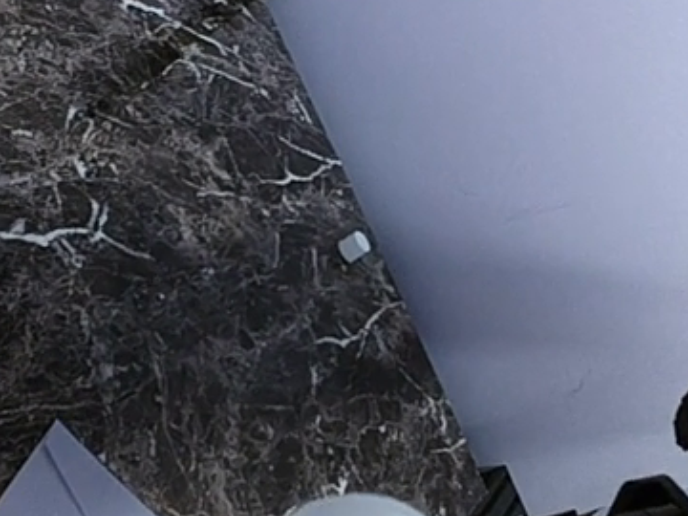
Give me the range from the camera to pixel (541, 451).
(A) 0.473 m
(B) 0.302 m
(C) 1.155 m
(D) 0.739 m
D
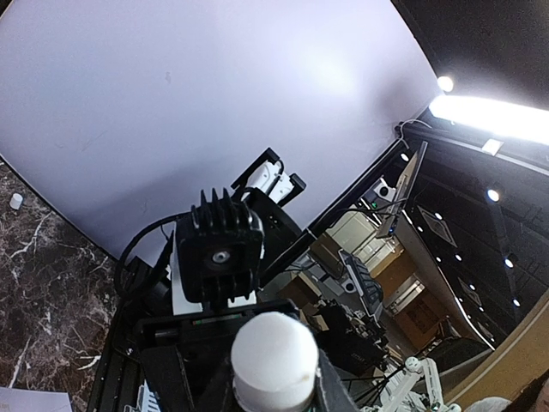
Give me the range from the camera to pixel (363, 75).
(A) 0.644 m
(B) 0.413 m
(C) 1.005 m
A
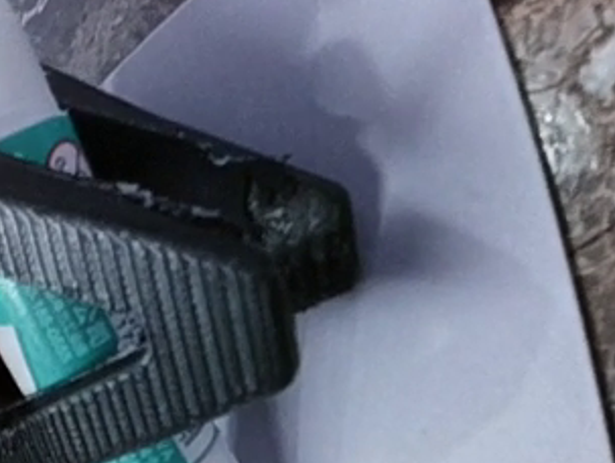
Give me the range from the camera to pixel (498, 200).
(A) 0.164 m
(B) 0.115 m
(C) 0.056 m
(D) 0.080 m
D
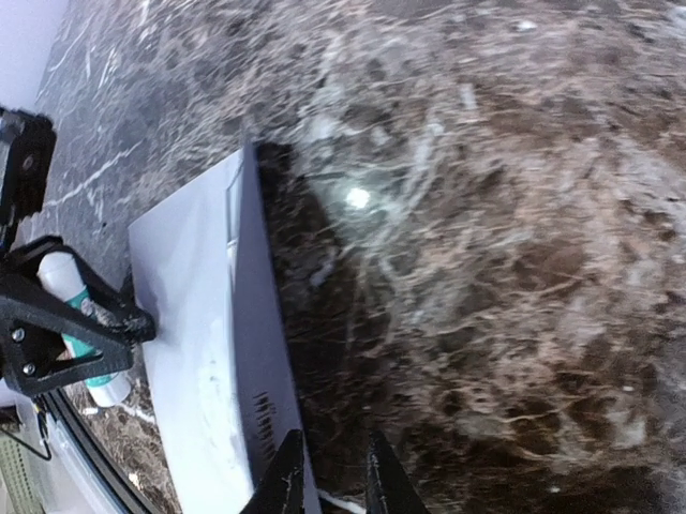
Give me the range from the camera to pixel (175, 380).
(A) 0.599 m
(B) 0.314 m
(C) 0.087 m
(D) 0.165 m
D
